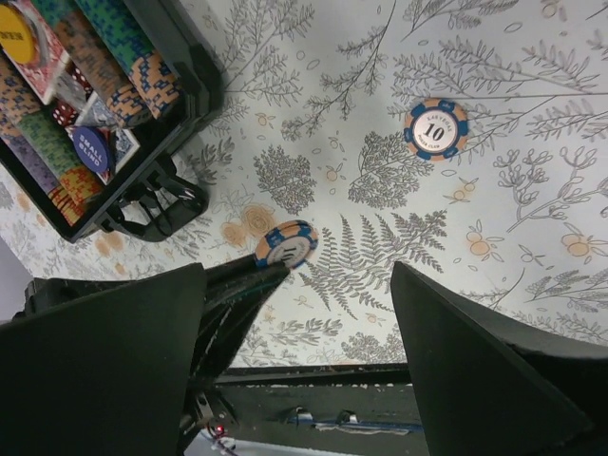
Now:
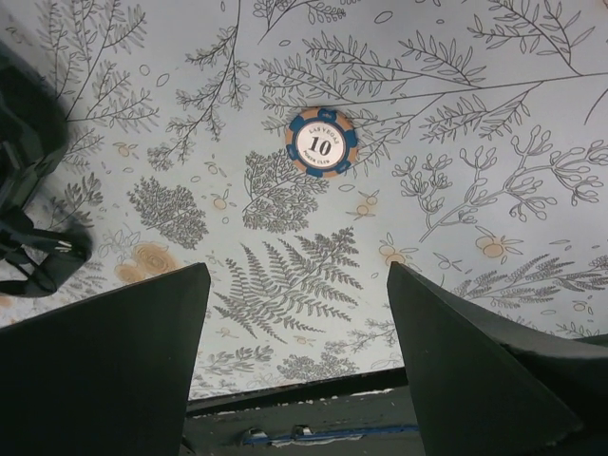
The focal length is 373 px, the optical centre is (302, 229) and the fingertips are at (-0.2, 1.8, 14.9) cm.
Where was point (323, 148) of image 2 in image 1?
[436, 134]
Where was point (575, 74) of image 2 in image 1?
out of view
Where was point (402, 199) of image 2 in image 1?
[498, 189]
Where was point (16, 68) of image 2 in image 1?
[202, 46]
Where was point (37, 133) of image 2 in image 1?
[209, 94]
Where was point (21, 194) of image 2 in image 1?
[175, 144]
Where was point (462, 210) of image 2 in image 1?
[553, 205]
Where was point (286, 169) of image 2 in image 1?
[398, 150]
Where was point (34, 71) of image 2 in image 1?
[212, 50]
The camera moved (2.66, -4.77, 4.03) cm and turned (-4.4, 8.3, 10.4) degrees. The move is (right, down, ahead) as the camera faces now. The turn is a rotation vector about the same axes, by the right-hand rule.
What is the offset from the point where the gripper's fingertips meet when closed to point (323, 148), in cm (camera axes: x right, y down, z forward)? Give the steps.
In image 1: (436, 134)
Lens distortion: small
Corrected for the turn = (436, 134) rotated by (4.4, -8.3, -10.4) degrees = (359, 89)
Parallax in y = 89 - 148 = -59 px
Pixels from centre = 89 - 229 = -140 px
Depth = (focal length · move down - pixels from centre · move ahead) / parallax = (373 · (-4.77) - (-140) · 4.03) / (-59) = (-1779.21 - (-564.2)) / (-59) = -1215.01 / (-59) = 20.6 cm
Right of the camera = (x - centre x) · depth / focal length = (323 - 302) · 20.6 / 373 = 1.2 cm
Down from the camera = (y - centre y) · depth / focal length = (148 - 229) · 20.6 / 373 = -4.5 cm
From the fingertips = (right, down, depth) - fingertips = (1.2, -4.5, 20.6) - (-0.2, 1.8, 14.9) = (1.4, -6.3, 5.7) cm
Between the fingers? no
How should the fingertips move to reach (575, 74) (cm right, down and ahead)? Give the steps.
In image 1: out of view, so can't triangulate
Estimated depth ≈ 15.7 cm
Right of the camera = (x - centre x) · depth / focal length = (575 - 302) · 15.7 / 373 = 11.5 cm
Down from the camera = (y - centre y) · depth / focal length = (74 - 229) · 15.7 / 373 = -6.5 cm
From the fingertips = (right, down, depth) - fingertips = (11.5, -6.5, 15.7) - (-0.2, 1.8, 14.9) = (11.7, -8.3, 0.8) cm
Between the fingers? no
